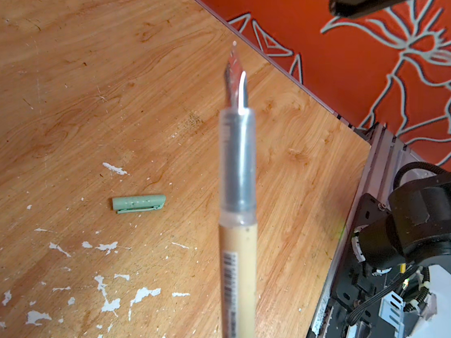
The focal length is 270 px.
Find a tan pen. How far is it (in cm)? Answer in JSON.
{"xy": [237, 261], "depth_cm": 8.0}
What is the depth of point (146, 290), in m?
0.282
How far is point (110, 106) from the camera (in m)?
0.362
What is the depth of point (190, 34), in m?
0.491
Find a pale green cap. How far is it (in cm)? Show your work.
Pixel: (139, 203)
Endpoints: (112, 206), (165, 201)
Apparent size = √((165 − 112)² + (206 − 201)²) = 53 px
True size ≈ 5.7 cm
Depth = focal length × true size ÷ apparent size = 270 × 5.7 ÷ 53 = 29.0 cm
